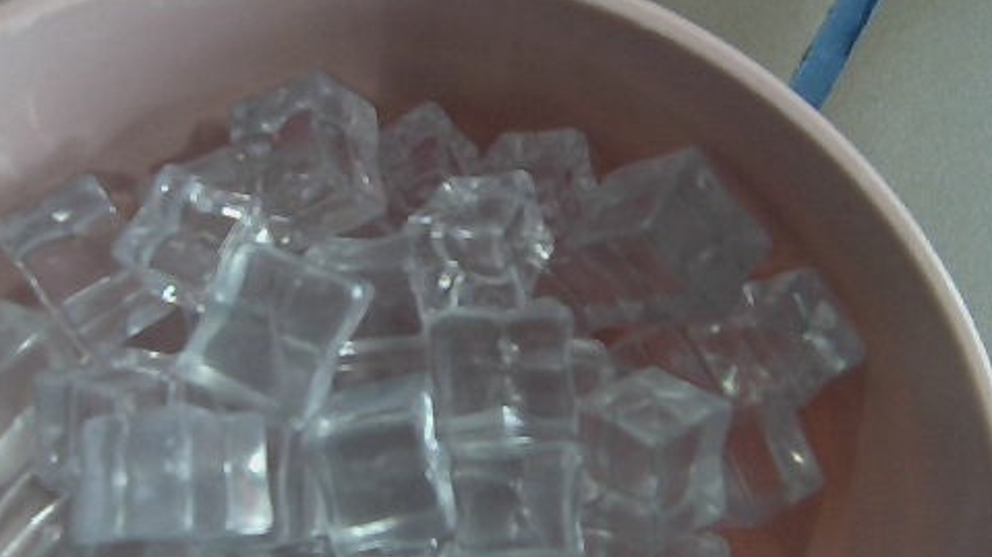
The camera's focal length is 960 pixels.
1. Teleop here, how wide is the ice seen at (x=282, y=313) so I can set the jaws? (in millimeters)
23 mm.
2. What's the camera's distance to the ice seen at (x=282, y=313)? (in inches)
6.1 in.
